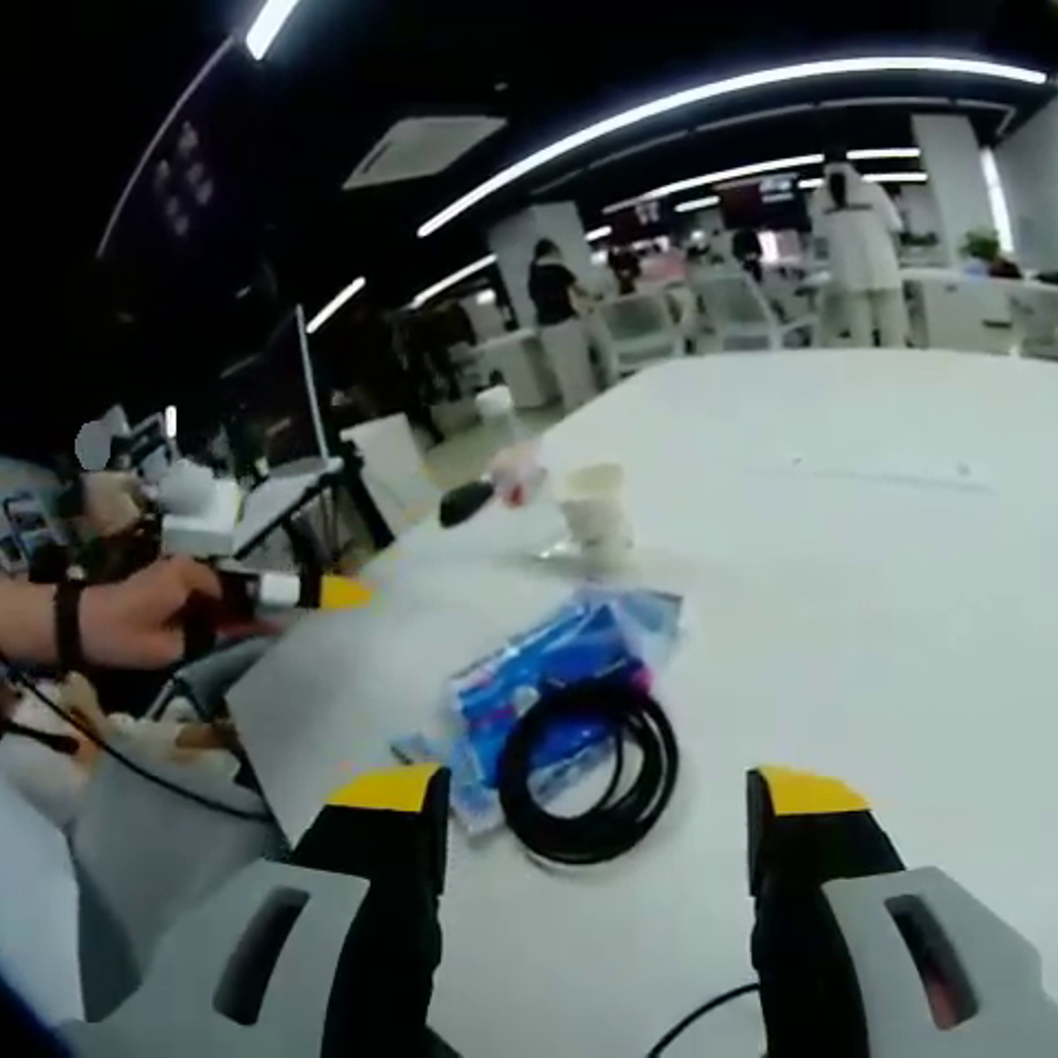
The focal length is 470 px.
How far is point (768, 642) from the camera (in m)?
0.298
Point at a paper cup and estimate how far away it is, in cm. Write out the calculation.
Pixel: (591, 494)
Endpoints: (587, 465), (601, 567)
Size in pixels = sqrt((601 - 587)**2 + (567 - 465)**2) = 103 px
Physical size ~ 9.6 cm
Depth = focal length * physical size / size in pixels = 470 * 9.6 / 103 = 43.8 cm
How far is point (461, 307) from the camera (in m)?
4.468
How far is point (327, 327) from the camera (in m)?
4.039
